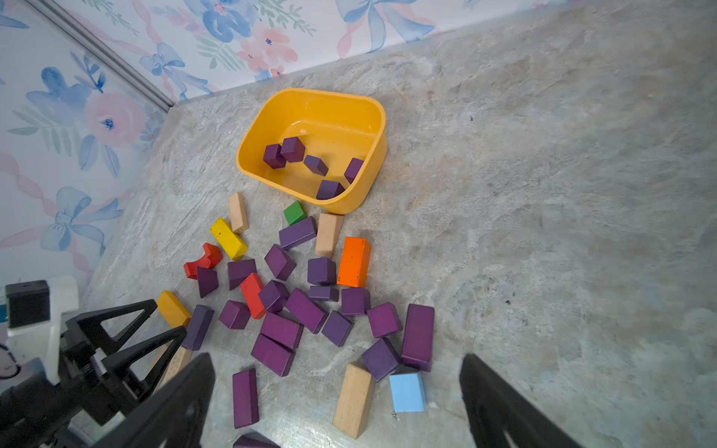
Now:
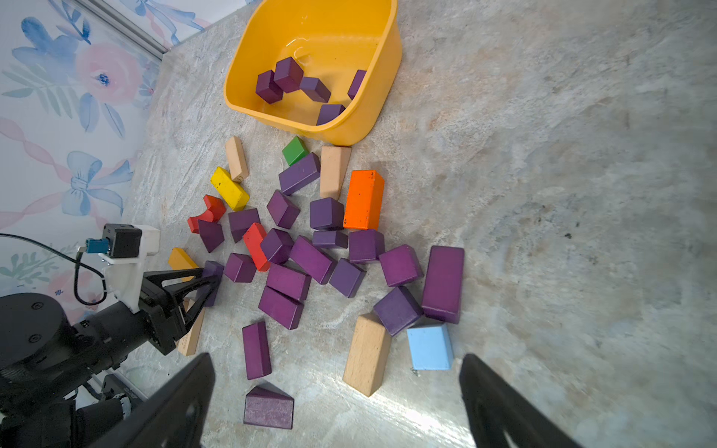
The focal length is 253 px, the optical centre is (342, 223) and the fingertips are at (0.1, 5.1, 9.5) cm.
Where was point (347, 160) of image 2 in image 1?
[341, 226]
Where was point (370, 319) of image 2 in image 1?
[358, 366]
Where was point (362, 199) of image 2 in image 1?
[354, 261]
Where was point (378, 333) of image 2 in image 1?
[365, 379]
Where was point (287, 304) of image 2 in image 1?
[280, 352]
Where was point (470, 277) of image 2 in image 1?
[439, 332]
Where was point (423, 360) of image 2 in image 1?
[402, 404]
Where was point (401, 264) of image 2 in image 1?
[385, 318]
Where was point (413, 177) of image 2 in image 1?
[394, 246]
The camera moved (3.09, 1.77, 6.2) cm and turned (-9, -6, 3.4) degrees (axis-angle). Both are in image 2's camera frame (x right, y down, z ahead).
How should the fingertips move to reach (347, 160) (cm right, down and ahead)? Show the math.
Match in image 1: (341, 226)
Lens distortion: small, but non-square pixels can throw off triangulation
Estimated depth ≈ 33.1 cm
Right of the camera ≈ 0.7 cm
Down from the camera ≈ -7.7 cm
Offset = (right, down, depth) - fingertips = (0.7, -7.7, 33.1) - (0.1, 5.1, 9.5) = (0.6, -12.8, 23.6) cm
Between the fingers? no
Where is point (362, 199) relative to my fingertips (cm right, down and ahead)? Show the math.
Match in image 1: (354, 261)
Lens distortion: small, but non-square pixels can throw off triangulation
Estimated depth ≈ 28.3 cm
Right of the camera = (x - centre x) * depth / focal length = (362 - 342) * 28.3 / 253 = 2.2 cm
Down from the camera = (y - centre y) * depth / focal length = (199 - 223) * 28.3 / 253 = -2.7 cm
Offset = (right, down, depth) - fingertips = (2.2, -2.7, 28.3) - (0.1, 5.1, 9.5) = (2.1, -7.8, 18.8) cm
Between the fingers? no
